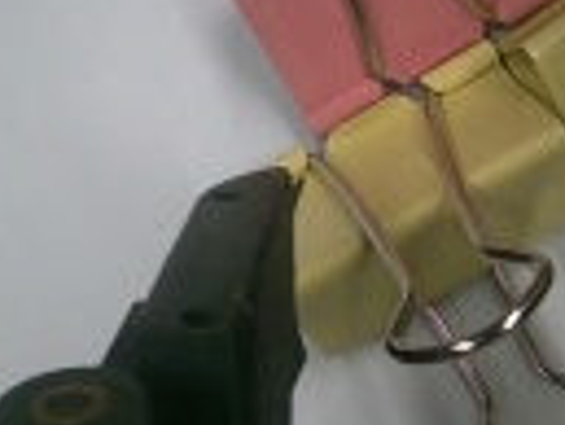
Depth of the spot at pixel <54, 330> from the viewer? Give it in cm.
Looks like 14.6 cm.
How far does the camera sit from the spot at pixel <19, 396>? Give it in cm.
The depth is 7.3 cm.
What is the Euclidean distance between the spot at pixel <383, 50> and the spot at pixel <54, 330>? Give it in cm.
Around 6.4 cm.
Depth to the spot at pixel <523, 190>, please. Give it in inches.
About 4.9 in from the camera.
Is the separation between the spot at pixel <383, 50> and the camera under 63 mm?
no
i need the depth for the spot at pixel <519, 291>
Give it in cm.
Depth: 13.1 cm.
